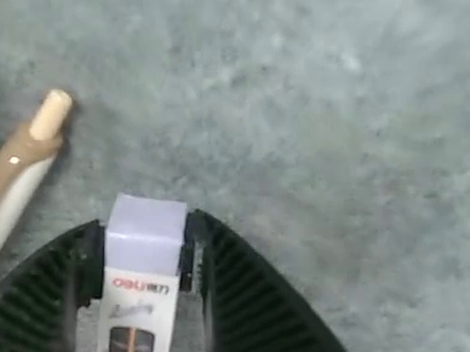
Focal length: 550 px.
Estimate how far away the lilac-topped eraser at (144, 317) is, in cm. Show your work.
True size: about 1.7 cm
Edge pixels: (100, 314), (175, 320)
Size in the image = sqrt((175 - 100)^2 + (320 - 314)^2) = 75 px
Distance from the camera = focal length * true size / size in the image = 550 * 1.7 / 75 = 12.5 cm
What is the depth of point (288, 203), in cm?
13.7
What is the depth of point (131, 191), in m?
0.14
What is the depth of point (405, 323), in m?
0.15
